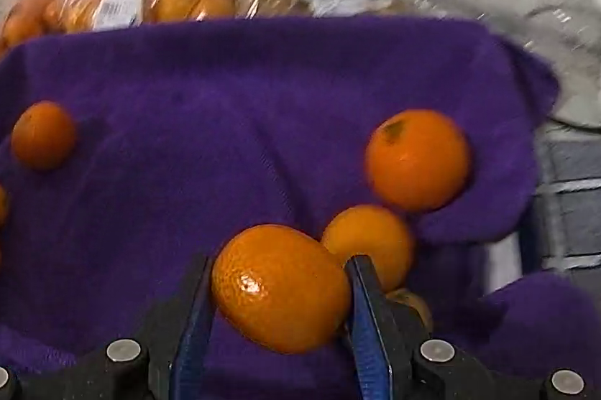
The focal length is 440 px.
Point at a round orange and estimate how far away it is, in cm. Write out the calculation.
Pixel: (416, 156)
Endpoints: (370, 185), (464, 138)
Size in the image = sqrt((464 - 370)**2 + (185 - 138)**2) = 105 px
Physical size ~ 4.3 cm
Depth = focal length * physical size / size in the image = 440 * 4.3 / 105 = 18.0 cm
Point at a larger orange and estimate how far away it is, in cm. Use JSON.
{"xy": [280, 289], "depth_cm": 10.0}
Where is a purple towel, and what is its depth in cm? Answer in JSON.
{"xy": [221, 128], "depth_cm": 24.0}
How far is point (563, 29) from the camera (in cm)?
25.3
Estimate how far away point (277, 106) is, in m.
0.24
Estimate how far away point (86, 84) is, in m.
0.28
